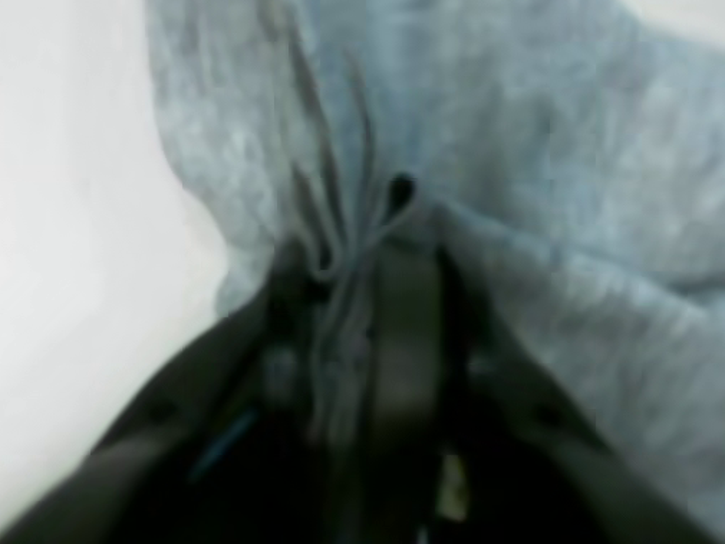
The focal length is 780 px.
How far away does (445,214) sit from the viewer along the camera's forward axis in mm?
140

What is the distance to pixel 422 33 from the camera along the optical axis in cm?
14.2

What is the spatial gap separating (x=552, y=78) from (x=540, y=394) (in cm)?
8.1

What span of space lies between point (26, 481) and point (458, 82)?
0.347 feet

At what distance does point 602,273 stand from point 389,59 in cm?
5.6

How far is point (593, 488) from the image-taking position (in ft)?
0.237

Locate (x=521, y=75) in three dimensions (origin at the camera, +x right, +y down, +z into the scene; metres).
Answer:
(0.030, -0.036, 0.148)

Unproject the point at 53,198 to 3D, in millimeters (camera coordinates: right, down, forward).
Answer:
(-54, -12, 139)

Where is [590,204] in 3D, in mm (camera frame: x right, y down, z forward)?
(44, -13, 152)

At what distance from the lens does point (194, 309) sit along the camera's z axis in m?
0.147

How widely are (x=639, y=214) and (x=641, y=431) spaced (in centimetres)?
4.3

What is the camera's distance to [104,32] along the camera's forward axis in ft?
0.454

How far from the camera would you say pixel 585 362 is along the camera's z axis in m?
0.149

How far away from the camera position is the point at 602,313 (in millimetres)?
147

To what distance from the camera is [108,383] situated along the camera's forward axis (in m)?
0.143

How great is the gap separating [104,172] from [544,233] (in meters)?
0.081

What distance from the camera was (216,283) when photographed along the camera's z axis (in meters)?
0.148

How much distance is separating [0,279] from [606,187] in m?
0.113
